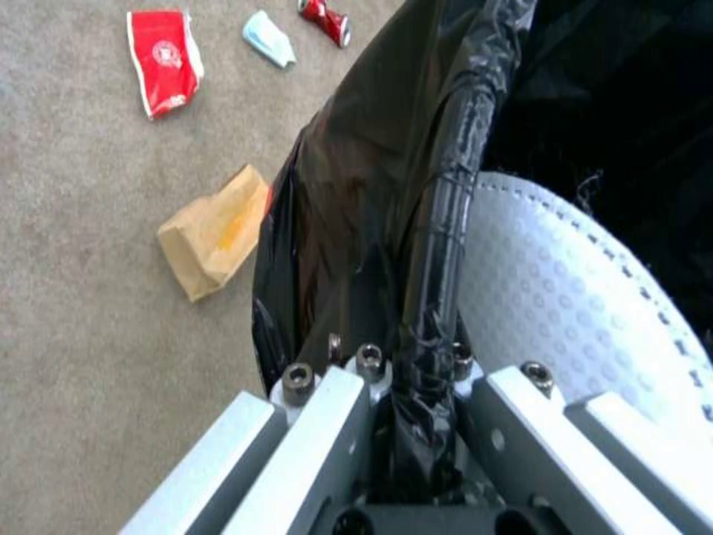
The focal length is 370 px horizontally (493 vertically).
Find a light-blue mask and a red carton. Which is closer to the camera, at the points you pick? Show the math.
Light-blue mask: pixel (269, 36), depth ≈ 76.4 cm
Red carton: pixel (164, 60), depth ≈ 58.4 cm
Comparison: 58.4 < 76.4
Answer: red carton
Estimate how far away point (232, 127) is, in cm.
65.3
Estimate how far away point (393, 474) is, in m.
0.084
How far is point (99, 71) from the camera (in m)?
0.561
